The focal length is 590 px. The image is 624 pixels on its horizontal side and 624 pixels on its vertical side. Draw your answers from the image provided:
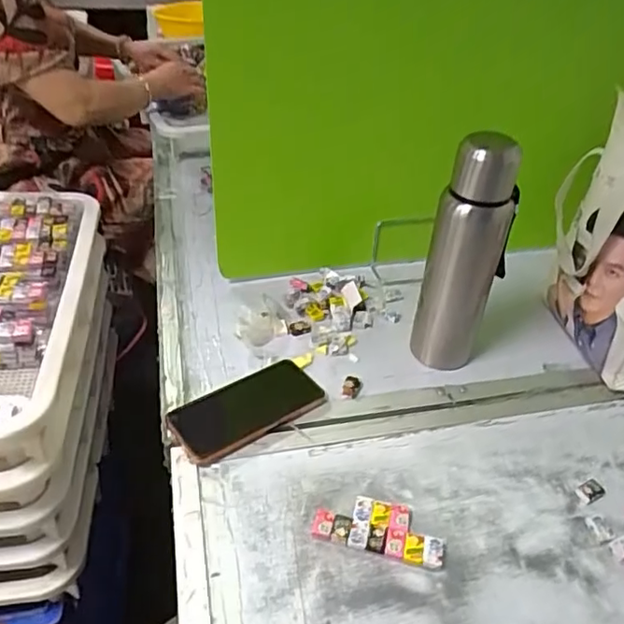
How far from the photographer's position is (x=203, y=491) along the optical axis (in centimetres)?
57.4

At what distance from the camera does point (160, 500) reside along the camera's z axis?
1.289 meters

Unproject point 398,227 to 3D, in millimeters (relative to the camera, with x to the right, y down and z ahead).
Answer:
(125, -122, 852)

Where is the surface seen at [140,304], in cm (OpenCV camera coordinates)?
(-47.6, -2.2, 163.3)

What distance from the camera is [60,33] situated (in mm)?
905

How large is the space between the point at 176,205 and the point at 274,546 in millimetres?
671

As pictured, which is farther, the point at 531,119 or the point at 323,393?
the point at 531,119

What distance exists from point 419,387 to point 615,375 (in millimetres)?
225

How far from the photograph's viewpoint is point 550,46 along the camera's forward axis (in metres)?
0.664

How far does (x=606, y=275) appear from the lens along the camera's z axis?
2.174ft

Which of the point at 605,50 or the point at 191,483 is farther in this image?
the point at 605,50

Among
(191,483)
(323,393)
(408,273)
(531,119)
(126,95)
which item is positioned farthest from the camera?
(126,95)

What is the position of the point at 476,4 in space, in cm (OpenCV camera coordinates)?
(15.3, -28.5, 54.5)

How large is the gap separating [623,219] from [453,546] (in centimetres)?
37.8

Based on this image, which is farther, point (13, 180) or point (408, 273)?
point (13, 180)

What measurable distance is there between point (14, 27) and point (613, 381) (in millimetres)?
963

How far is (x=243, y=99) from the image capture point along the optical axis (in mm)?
731

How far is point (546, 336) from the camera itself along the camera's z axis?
2.535 feet

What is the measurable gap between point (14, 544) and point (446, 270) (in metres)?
0.553

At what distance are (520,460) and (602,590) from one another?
0.455 ft

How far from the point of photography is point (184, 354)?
2.396ft

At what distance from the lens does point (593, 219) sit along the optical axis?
655mm

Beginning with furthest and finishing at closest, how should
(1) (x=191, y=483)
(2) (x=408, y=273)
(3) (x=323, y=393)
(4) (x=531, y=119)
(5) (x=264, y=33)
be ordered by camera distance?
(2) (x=408, y=273), (4) (x=531, y=119), (3) (x=323, y=393), (1) (x=191, y=483), (5) (x=264, y=33)
